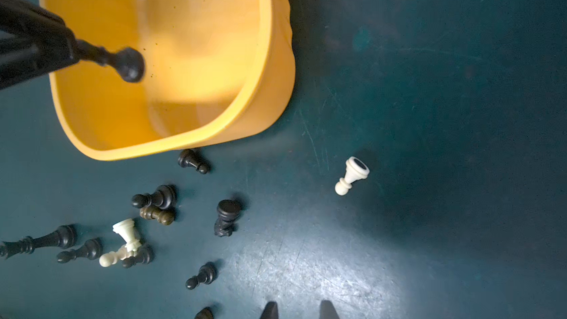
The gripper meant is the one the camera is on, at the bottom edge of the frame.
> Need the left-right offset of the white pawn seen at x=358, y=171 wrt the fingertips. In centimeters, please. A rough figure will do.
4 centimeters to the right
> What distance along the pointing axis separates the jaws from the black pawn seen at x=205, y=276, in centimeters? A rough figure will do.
8 centimeters
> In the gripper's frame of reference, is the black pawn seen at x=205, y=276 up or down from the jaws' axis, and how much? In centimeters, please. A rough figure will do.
6 centimeters down
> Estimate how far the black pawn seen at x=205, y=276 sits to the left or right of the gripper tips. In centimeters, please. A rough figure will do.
7 centimeters to the left
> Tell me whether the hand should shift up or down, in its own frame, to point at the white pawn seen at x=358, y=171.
up
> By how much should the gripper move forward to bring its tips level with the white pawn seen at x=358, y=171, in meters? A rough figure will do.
0.07 meters
